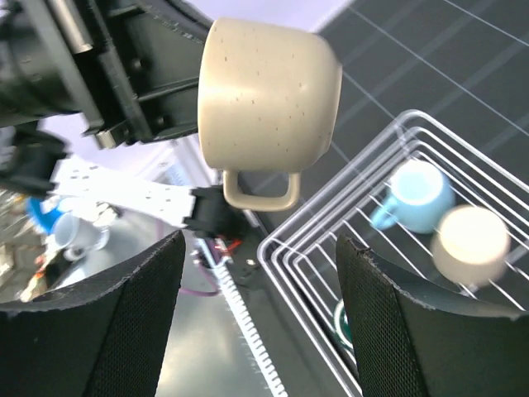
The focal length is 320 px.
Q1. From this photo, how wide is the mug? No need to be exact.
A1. 2 inches

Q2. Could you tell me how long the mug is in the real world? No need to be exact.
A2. 3 inches

